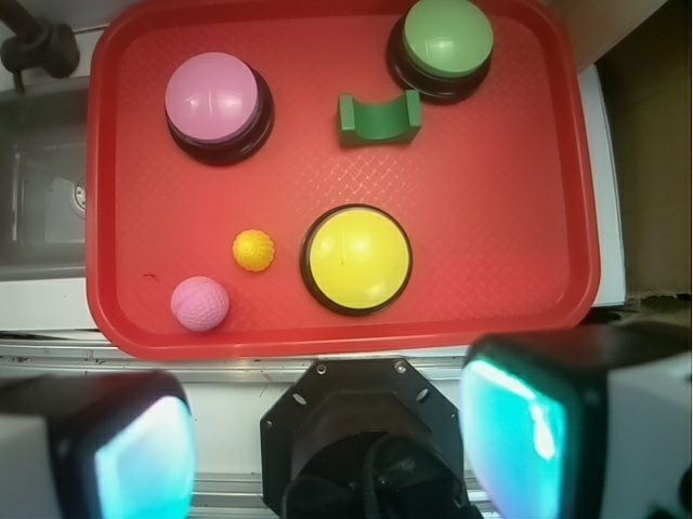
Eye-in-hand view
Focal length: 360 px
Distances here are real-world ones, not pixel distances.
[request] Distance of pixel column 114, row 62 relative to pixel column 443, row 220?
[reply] 32.8 cm.
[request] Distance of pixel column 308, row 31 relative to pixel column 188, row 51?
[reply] 10.9 cm.
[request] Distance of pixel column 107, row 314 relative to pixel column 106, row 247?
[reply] 5.7 cm.
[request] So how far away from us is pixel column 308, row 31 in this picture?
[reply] 31.1 cm.
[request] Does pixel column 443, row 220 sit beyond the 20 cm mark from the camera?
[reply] Yes.
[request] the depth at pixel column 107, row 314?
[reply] 29.0 cm.
